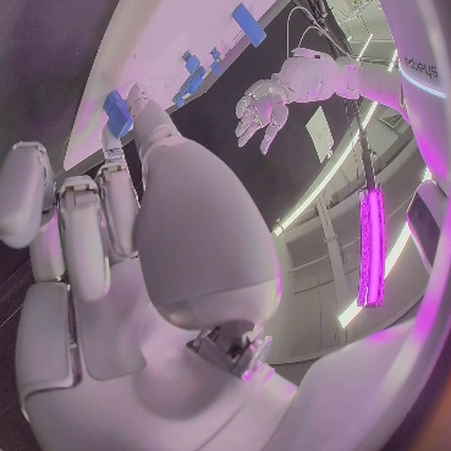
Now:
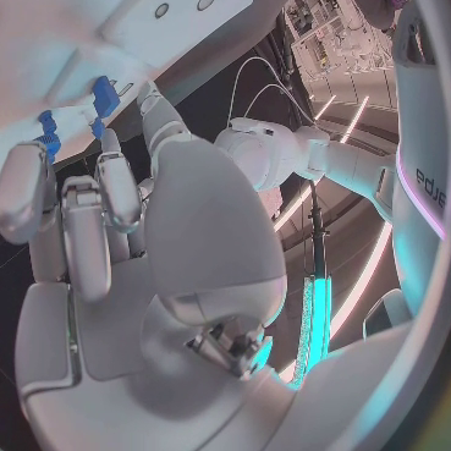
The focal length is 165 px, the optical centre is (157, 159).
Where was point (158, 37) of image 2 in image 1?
[261, 7]
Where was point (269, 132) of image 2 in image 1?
[317, 57]
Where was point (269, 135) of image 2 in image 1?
[318, 59]
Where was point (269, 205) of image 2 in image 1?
[322, 145]
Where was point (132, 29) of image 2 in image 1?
[259, 5]
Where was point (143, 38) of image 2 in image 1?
[258, 8]
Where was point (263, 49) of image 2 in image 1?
out of view
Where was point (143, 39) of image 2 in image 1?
[258, 9]
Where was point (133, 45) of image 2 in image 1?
[255, 12]
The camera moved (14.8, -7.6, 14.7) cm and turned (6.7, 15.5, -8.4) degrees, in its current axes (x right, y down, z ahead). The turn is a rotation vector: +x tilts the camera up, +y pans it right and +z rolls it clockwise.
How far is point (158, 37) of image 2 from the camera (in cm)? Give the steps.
Same point in image 1: (261, 7)
Lens distortion: too large to triangulate
Depth by eye ≈ 13.5 cm
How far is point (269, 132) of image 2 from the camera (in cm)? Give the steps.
Same point in image 1: (317, 57)
Lens distortion: too large to triangulate
Depth by eye ≈ 22.5 cm
